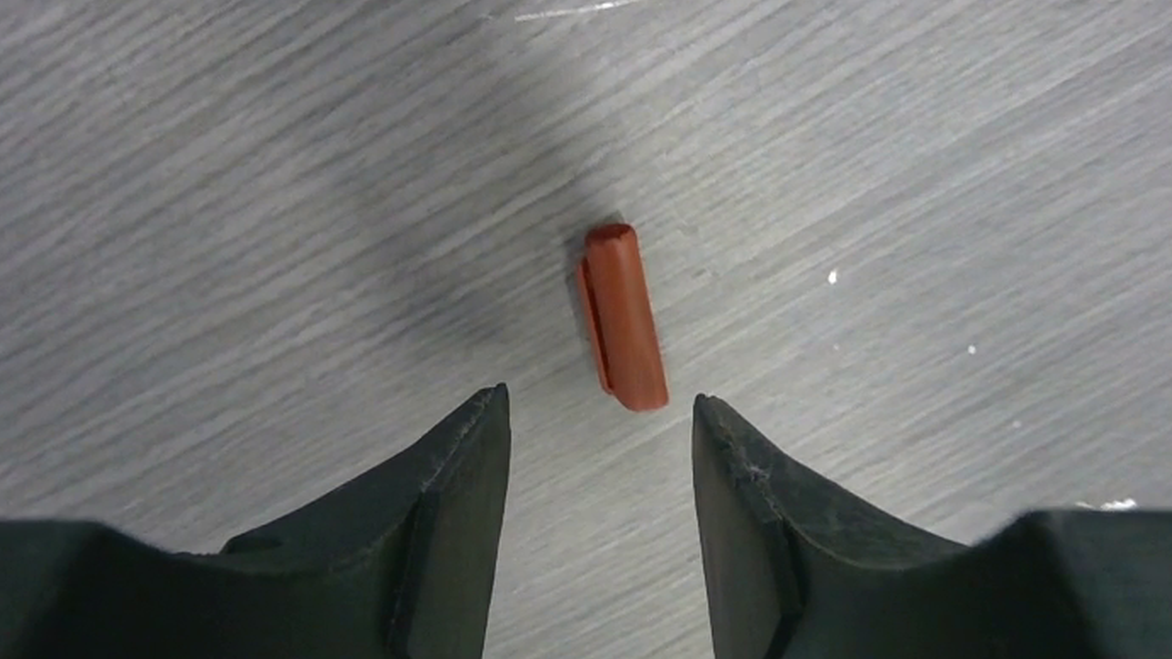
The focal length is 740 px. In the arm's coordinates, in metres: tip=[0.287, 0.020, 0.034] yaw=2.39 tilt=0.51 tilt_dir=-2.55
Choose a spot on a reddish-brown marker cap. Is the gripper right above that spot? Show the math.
Reddish-brown marker cap: pixel (608, 272)
Going straight down, the gripper lands at: (589, 366)
Error right in the image: about 0.004 m
Error up in the image: about 0.024 m
Image right, in the arm's axes = (cos(yaw), sin(yaw)) = (cos(2.39), sin(2.39)) = (-0.731, 0.683)
Image up, in the arm's axes = (-sin(yaw), cos(yaw)) = (-0.683, -0.731)
Move = error right * image right + error up * image up = 0.004 * (-0.731, 0.683) + 0.024 * (-0.683, -0.731) = (-0.019, -0.015) m
New position = tip + move = (0.287, 0.020) + (-0.019, -0.015) = (0.268, 0.005) m
Length of the move = sqrt((-0.019)^2 + (-0.015)^2) = 0.024 m
Lined up (within 0.02 m)? 0.024 >= 0.02, so no
